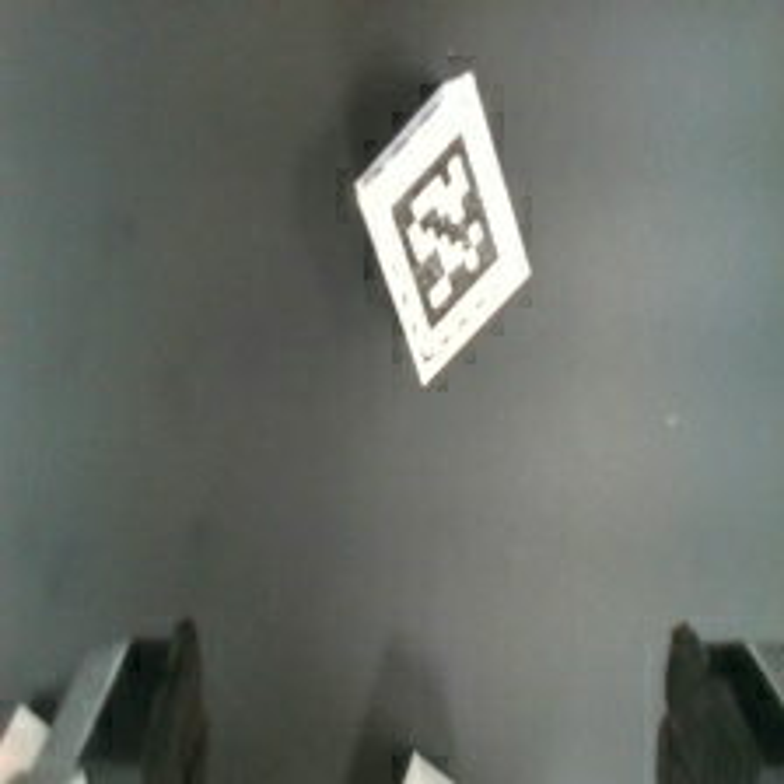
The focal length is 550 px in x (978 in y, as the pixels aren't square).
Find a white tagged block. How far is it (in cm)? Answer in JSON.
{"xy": [435, 208], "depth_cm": 13.2}
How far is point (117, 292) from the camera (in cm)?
15.5
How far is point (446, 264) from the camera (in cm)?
13.4
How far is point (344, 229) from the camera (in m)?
0.159
